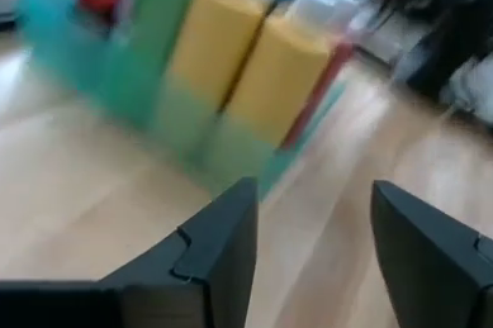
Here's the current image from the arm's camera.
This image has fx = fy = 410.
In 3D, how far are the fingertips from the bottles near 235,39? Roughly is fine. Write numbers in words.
Seven inches.

